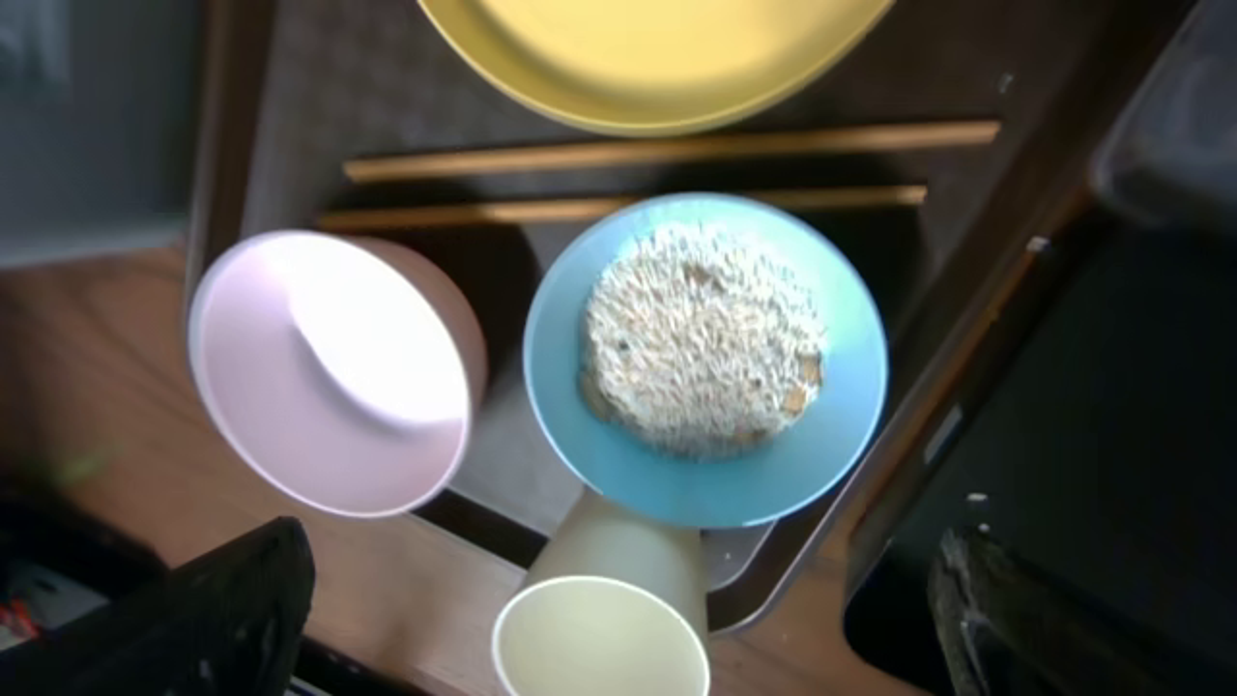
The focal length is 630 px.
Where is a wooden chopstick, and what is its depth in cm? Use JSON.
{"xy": [903, 136], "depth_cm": 21.4}
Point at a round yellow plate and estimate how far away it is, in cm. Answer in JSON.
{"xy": [625, 66], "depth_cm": 22.4}
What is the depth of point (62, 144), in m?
0.23
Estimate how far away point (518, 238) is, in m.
0.26
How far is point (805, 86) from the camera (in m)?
0.21
